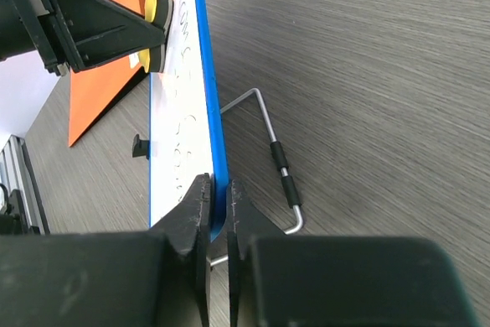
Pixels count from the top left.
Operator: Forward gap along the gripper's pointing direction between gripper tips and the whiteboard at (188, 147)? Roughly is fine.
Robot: 4 centimetres
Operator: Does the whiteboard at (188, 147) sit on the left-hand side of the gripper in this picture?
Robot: Yes
